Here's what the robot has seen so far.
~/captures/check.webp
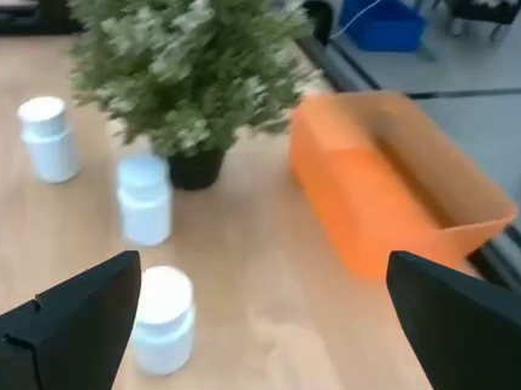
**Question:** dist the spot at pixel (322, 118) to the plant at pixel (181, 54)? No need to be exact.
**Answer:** Around 9 in.

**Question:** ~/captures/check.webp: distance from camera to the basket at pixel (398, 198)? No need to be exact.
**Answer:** Around 16 in.

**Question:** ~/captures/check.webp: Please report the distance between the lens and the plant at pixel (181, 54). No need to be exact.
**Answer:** Around 9 in.

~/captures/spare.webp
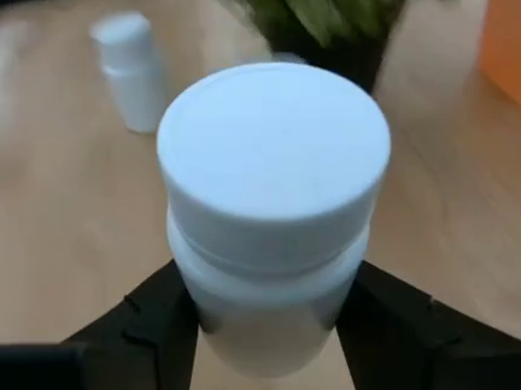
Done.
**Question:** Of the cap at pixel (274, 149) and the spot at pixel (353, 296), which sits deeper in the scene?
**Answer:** The spot at pixel (353, 296).

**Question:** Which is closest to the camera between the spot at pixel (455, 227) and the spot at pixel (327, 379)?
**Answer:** The spot at pixel (327, 379).

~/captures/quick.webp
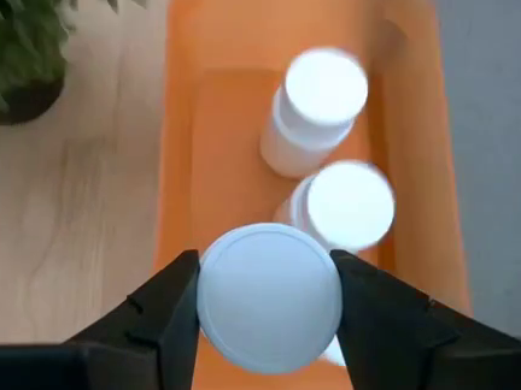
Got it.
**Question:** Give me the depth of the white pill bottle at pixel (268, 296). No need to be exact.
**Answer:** Around 4 in.

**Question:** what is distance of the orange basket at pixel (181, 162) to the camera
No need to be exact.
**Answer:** Around 9 in.

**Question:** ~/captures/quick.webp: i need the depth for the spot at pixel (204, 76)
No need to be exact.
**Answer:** Around 10 in.

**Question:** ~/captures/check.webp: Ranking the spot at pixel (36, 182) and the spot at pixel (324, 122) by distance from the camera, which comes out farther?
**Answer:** The spot at pixel (324, 122).

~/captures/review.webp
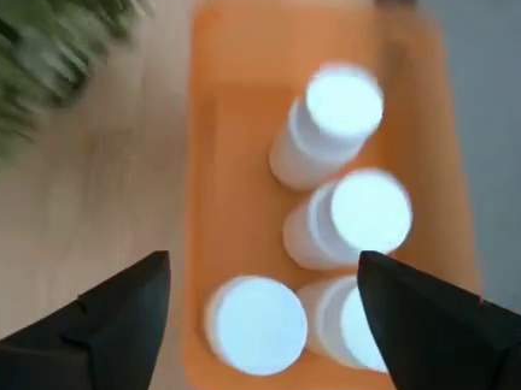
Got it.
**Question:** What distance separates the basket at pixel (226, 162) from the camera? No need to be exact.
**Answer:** Around 9 in.

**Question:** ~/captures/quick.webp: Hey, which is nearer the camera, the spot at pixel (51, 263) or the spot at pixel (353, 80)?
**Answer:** The spot at pixel (353, 80).

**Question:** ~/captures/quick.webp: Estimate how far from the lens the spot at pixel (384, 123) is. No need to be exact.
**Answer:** Around 9 in.

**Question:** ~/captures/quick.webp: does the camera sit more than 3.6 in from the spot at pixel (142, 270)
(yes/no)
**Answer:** Yes.

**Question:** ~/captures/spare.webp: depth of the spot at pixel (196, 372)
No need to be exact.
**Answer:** Around 7 in.

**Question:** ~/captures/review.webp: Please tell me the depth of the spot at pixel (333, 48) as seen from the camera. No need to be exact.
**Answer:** Around 10 in.

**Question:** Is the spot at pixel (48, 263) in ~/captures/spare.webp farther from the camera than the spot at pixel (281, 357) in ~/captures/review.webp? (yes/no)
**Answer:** Yes.

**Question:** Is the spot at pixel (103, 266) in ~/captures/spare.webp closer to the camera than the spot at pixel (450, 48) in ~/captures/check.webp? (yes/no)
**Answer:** Yes.

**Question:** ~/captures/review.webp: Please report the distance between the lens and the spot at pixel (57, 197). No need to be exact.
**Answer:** Around 8 in.

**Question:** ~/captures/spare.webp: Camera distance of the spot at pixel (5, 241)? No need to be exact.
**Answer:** Around 9 in.

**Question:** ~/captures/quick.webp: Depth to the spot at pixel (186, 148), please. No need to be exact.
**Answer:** Around 9 in.

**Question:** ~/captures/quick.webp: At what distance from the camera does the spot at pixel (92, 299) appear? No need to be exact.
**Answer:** Around 8 in.

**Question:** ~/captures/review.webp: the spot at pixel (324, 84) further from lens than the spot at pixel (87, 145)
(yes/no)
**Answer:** No.

